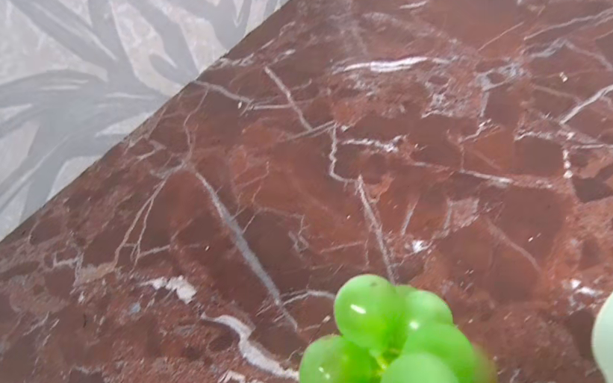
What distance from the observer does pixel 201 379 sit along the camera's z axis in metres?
0.346

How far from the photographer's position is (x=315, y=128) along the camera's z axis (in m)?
0.485

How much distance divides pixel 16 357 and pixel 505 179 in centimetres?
38.7

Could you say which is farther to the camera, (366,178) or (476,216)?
(366,178)

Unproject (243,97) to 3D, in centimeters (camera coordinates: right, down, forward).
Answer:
(-6.1, -9.3, 56.6)

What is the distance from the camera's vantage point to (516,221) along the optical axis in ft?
1.085

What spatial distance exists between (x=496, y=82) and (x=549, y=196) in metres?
0.141

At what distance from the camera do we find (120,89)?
647 mm

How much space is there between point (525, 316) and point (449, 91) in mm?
229

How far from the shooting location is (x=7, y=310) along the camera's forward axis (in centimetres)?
46.7

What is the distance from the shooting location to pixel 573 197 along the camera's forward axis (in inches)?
12.78

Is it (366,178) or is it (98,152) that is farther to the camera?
(98,152)

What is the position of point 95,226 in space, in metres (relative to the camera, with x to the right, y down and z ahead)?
(-0.180, 0.031, 0.501)

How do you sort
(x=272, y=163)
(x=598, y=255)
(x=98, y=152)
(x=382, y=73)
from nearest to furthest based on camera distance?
(x=598, y=255) → (x=272, y=163) → (x=382, y=73) → (x=98, y=152)

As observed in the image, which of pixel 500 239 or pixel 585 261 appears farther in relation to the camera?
pixel 500 239

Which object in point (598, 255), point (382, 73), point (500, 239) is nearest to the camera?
point (598, 255)

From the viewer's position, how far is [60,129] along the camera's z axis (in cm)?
61.6

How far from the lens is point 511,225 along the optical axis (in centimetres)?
33.0

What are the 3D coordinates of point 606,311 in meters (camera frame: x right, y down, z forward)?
(0.138, 0.052, 0.208)

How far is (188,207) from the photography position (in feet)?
1.554

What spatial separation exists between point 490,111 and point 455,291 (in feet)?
0.559

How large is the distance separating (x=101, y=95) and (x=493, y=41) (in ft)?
1.434

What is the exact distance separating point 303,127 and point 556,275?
0.905 feet
